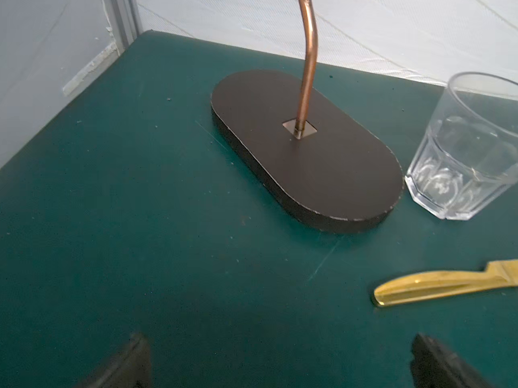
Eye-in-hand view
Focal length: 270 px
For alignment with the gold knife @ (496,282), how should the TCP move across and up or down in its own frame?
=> 0.154 metres right, then 0.052 metres down
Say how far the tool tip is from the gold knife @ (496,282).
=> 0.185 metres
